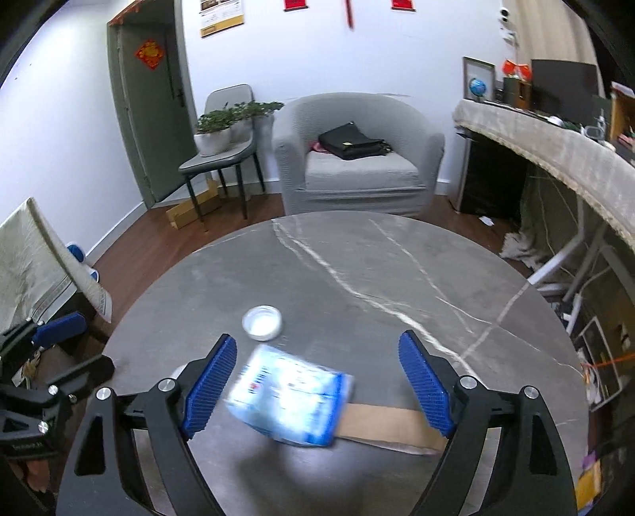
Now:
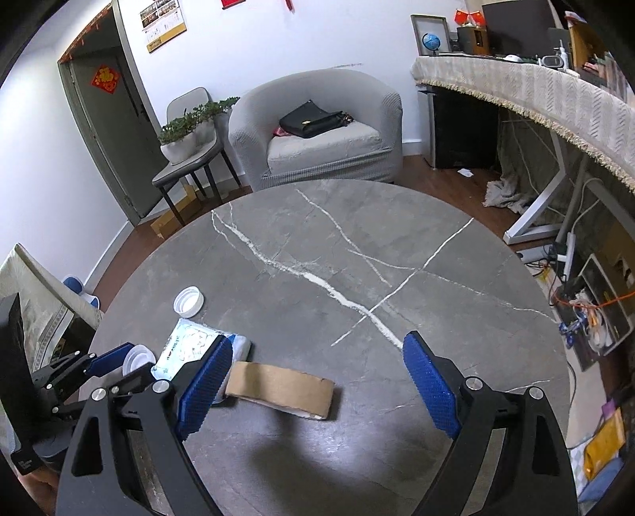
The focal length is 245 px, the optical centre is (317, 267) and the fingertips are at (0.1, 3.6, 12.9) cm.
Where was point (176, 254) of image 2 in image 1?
[233, 260]
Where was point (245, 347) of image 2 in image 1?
[351, 386]
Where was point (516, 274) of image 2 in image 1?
[560, 335]
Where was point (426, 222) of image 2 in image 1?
[496, 280]
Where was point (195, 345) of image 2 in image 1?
[292, 380]
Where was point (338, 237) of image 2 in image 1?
[425, 282]
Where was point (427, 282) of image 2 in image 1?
[501, 335]
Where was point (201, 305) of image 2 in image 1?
[281, 329]
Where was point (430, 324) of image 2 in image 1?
[505, 372]
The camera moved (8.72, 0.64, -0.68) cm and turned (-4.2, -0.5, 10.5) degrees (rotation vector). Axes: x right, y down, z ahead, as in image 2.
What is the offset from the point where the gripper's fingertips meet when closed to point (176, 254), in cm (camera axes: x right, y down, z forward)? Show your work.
Match in image 1: (233, 260)
Lens distortion: too large to triangulate
Estimated depth ≈ 28.4 cm
Right of the camera ≈ -18.6 cm
Down from the camera ≈ -1.7 cm
Offset = (right, down, depth) − fingertips = (-18.6, -1.7, 28.4) − (0.1, 3.6, 12.9) = (-18.7, -5.3, 15.5) cm
Between the fingers? no
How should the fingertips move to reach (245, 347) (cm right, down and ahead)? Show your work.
Match in image 1: (351, 386)
Lens distortion: too large to triangulate
Estimated depth ≈ 15.9 cm
Right of the camera ≈ -5.0 cm
Down from the camera ≈ 5.5 cm
Offset = (right, down, depth) − fingertips = (-5.0, 5.5, 15.9) − (0.1, 3.6, 12.9) = (-5.1, 1.9, 3.0) cm
Between the fingers? no
